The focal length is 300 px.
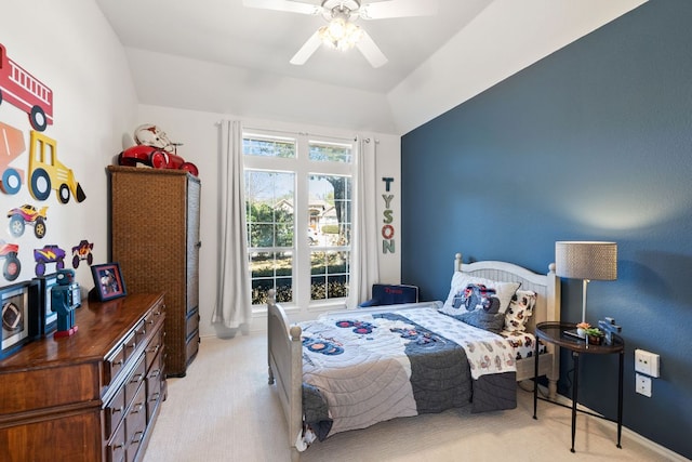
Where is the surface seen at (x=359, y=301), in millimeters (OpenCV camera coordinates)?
(195, 1012, 4363)

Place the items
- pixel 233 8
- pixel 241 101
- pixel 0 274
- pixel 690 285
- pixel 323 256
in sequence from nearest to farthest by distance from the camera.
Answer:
pixel 0 274 → pixel 690 285 → pixel 233 8 → pixel 241 101 → pixel 323 256

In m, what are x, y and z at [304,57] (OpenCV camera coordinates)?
(-0.33, -1.37, 2.40)

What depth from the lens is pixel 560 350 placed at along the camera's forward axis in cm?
244

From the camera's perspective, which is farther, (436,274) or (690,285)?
(436,274)

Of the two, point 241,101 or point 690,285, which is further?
point 241,101

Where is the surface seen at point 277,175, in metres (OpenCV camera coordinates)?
(-0.95, -0.76, 4.19)

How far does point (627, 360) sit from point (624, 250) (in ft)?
2.43

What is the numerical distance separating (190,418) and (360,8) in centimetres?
307

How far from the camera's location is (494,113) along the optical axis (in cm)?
306

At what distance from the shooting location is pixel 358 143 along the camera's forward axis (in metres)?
4.39

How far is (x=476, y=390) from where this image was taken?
212cm

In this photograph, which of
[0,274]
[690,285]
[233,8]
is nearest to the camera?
[0,274]

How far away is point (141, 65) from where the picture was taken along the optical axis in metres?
3.21

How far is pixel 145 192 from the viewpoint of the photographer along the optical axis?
8.83ft

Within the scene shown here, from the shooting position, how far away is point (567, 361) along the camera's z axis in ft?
7.89

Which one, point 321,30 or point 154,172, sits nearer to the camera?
point 321,30

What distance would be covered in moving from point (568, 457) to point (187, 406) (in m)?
2.62

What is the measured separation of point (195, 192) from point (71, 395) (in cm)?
235

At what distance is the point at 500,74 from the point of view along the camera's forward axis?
2.93m

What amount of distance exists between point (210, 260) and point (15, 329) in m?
2.58

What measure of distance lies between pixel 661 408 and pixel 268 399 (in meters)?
2.66

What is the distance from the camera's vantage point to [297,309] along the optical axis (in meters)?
4.25
